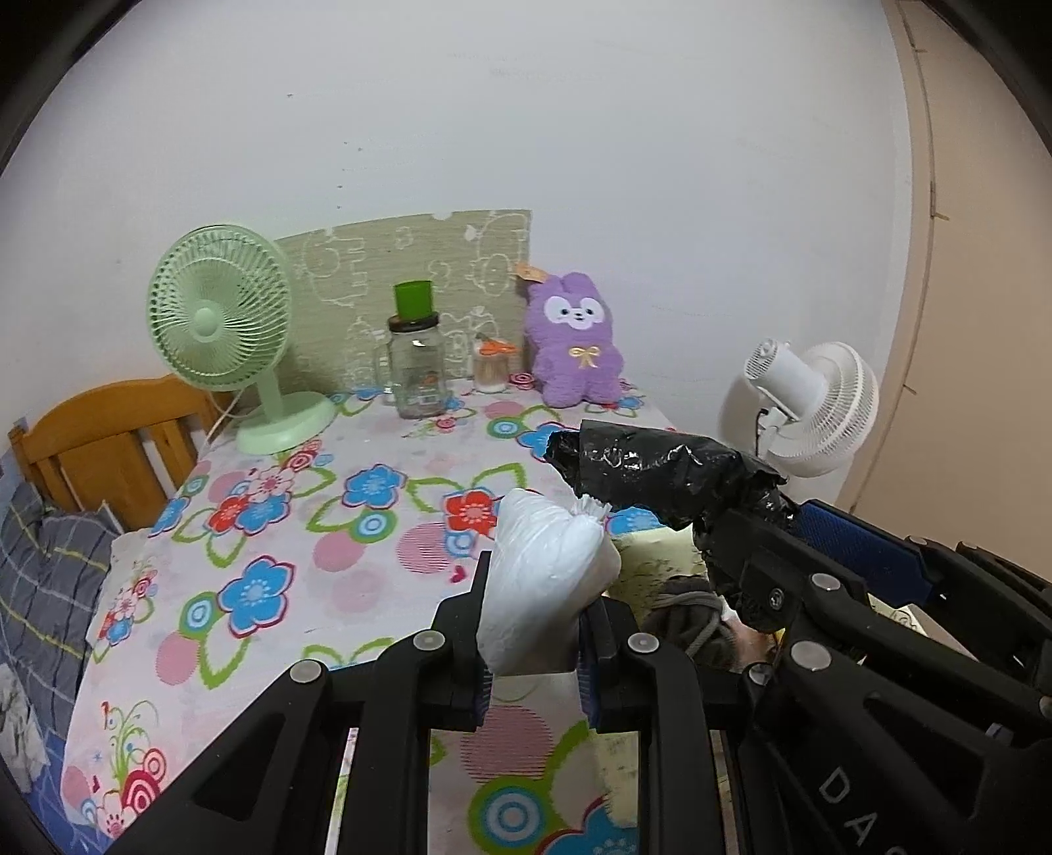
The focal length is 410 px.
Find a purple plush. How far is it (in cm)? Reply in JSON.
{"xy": [578, 363], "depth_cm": 55.4}
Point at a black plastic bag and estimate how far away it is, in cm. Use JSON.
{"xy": [684, 479], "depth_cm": 10.9}
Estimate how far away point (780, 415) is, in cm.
66.4
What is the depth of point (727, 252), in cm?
63.4
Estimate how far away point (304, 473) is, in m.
0.445
